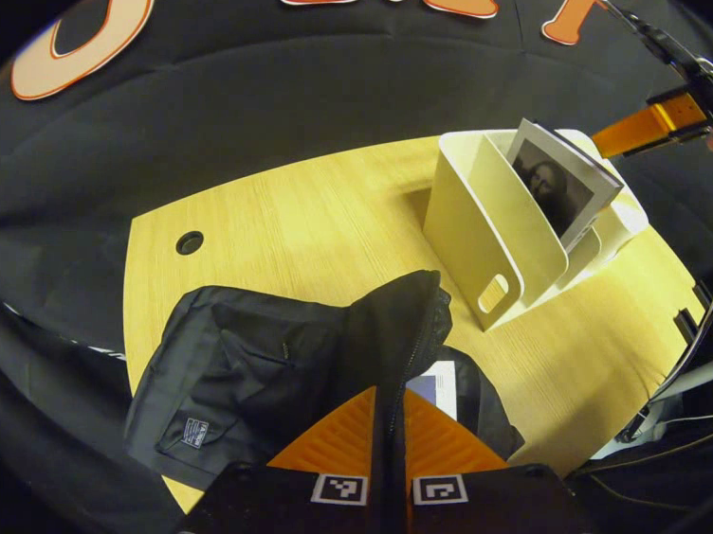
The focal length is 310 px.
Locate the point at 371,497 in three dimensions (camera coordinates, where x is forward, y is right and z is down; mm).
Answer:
(58, 2, 70)

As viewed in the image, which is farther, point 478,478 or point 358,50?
point 358,50

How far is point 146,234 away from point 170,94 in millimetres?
321

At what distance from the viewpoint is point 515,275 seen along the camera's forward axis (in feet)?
0.955

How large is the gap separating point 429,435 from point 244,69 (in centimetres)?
50.4

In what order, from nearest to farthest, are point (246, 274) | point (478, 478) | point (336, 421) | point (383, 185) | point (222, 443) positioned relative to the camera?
point (478, 478) → point (336, 421) → point (222, 443) → point (246, 274) → point (383, 185)

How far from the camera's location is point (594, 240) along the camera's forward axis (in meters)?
0.324

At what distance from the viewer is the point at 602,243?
368mm

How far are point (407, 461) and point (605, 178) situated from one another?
354 mm

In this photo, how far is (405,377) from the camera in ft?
0.431

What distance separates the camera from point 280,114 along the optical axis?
442 mm

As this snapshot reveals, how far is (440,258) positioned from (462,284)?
0.065 metres

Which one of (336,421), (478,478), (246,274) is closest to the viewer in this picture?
(478,478)

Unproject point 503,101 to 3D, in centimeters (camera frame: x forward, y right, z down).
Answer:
(53.7, 32.8, -43.6)

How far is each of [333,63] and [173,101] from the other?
0.836ft

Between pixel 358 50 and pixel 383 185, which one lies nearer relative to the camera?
pixel 358 50

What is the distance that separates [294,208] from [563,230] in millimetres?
433

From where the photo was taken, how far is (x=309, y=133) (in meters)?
0.510

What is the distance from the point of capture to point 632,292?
16.25 inches

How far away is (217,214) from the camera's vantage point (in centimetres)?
52.5

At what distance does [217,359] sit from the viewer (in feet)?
1.090

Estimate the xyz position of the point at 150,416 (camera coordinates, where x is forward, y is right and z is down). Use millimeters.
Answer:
(268, -262, 206)

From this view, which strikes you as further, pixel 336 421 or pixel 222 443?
pixel 222 443
